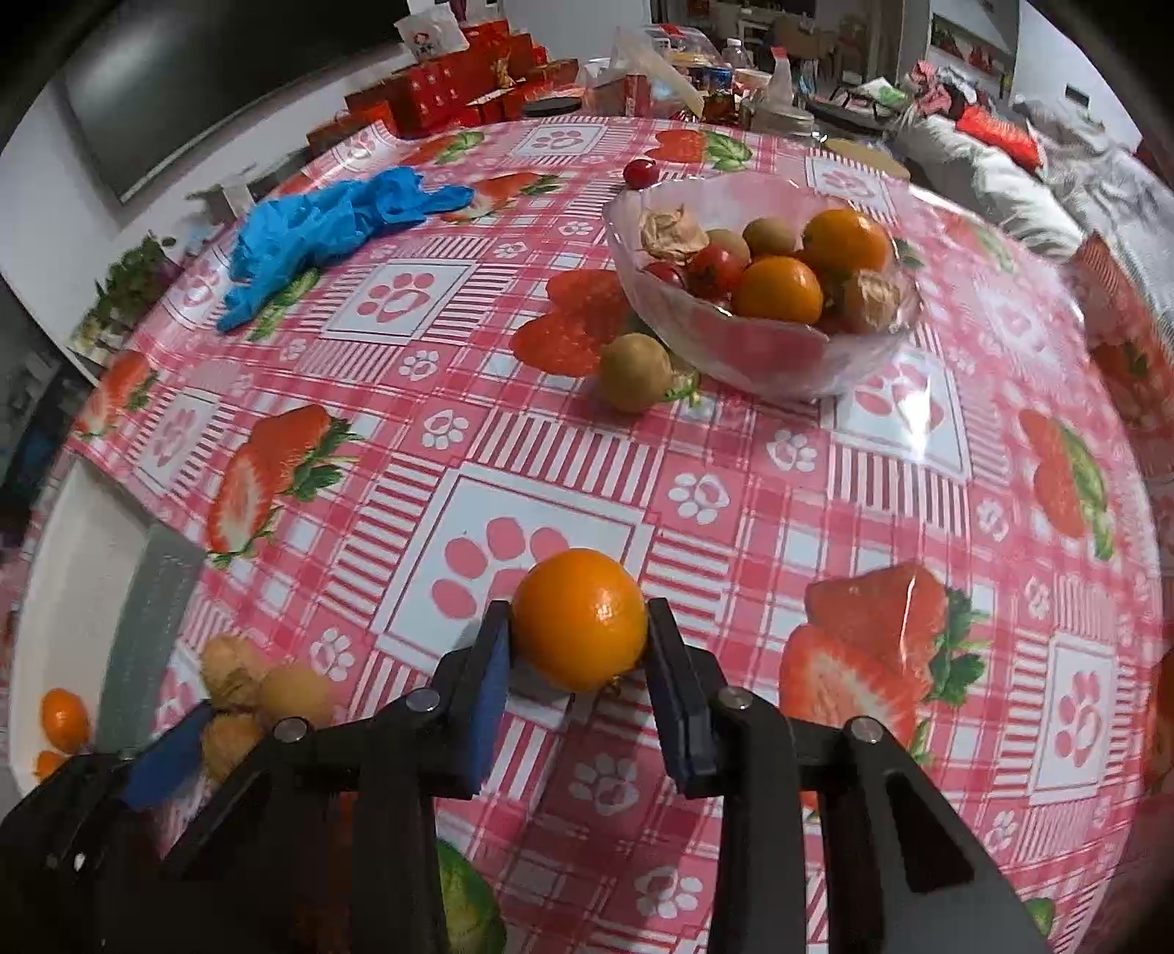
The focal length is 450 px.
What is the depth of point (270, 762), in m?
0.057
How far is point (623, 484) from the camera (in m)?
0.148
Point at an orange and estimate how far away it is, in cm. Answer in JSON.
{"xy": [580, 619], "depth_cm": 10.0}
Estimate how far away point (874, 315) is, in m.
0.128
